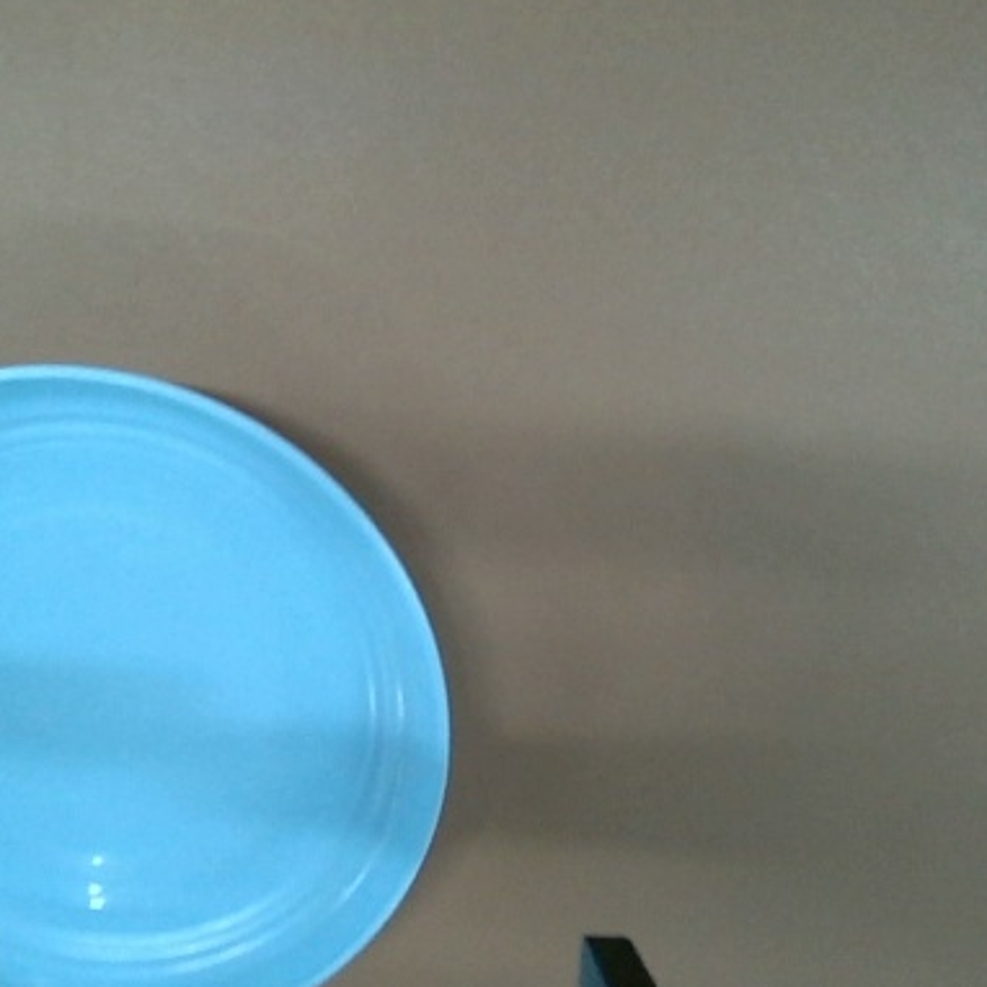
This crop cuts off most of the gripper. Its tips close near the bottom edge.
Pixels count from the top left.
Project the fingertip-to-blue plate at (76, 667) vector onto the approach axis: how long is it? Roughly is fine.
about 121 mm

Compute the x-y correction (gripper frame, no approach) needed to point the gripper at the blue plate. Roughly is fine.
left 68 mm and up 26 mm

